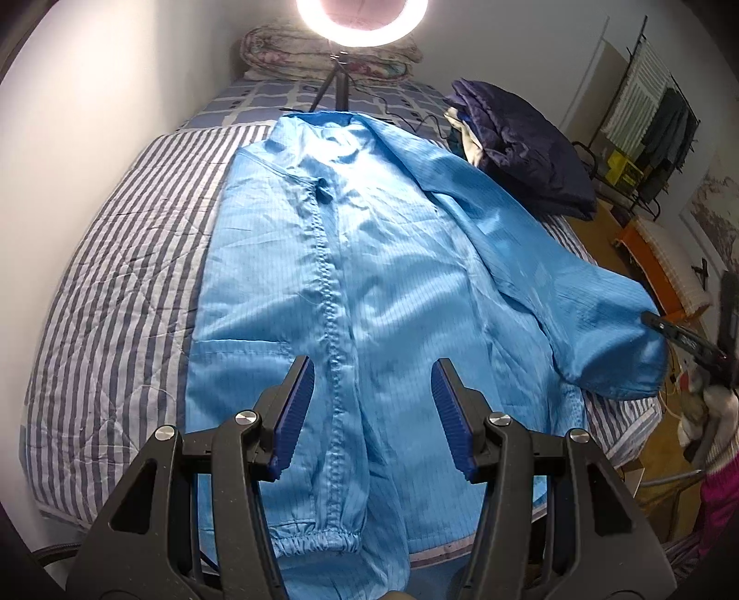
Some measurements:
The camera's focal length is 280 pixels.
Input: how much further is the point at 578,146 than the point at 319,429 from the cam
Options: 130.3 cm | 399.1 cm | 698.3 cm | 228.1 cm
Output: 130.3 cm
Input: For the point at 510,181 and the point at 446,123, which is farther from the camera?
Options: the point at 446,123 | the point at 510,181
Output: the point at 446,123
Input: I'd like to know which is nearer the camera: the point at 184,340 or the point at 556,102.
Options: the point at 556,102 | the point at 184,340
Output: the point at 184,340
Input: Tell me the distance between the point at 510,181 and the point at 319,429.
Options: 29.2 cm | 47.0 cm
Output: 47.0 cm
Input: Give the depth of the point at 127,320 relative to the camera.
Options: 38.1 cm | 63.3 cm | 22.9 cm | 13.8 cm
Output: 22.9 cm
